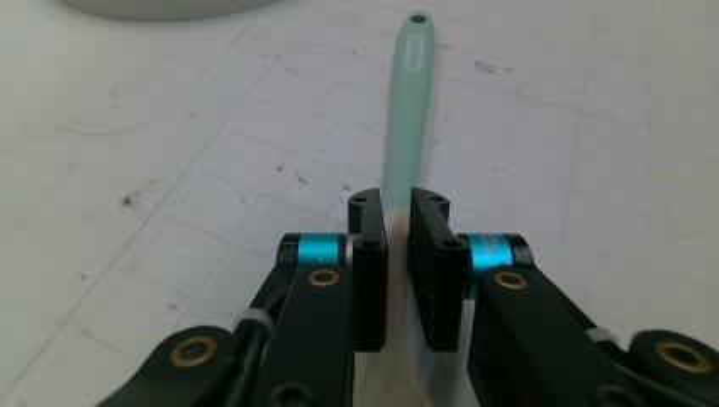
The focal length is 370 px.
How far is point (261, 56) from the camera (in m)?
0.163
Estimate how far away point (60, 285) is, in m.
0.109
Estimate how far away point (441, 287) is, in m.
0.075
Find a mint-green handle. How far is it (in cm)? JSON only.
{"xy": [412, 55], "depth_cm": 15.7}
